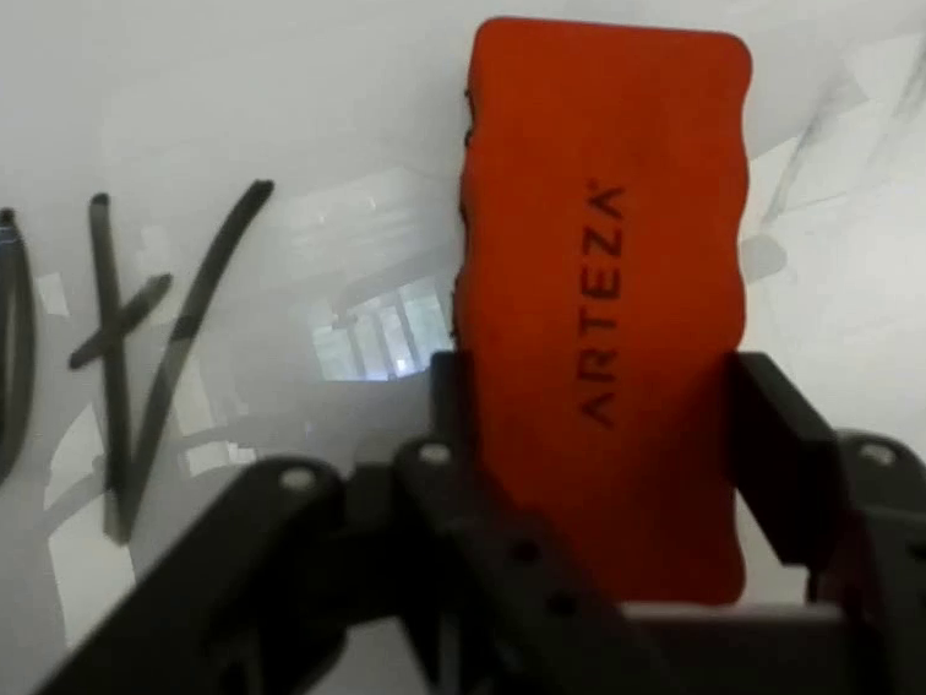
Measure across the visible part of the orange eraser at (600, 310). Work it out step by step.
Physical size ≈ 5.3 cm
Endpoints: (456, 309), (745, 313)
Size in the image = √((745 - 456)² + (313 - 309)²) = 289 px
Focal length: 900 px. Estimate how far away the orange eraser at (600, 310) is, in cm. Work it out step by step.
Depth = focal length · physical size / size in the image = 900 · 5.3 / 289 = 16.5 cm
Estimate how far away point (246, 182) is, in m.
0.199
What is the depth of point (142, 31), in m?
0.201
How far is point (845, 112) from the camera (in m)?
0.202
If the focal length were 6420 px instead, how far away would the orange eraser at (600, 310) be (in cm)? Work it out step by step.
Depth = focal length · physical size / size in the image = 6420 · 5.3 / 289 = 117.7 cm
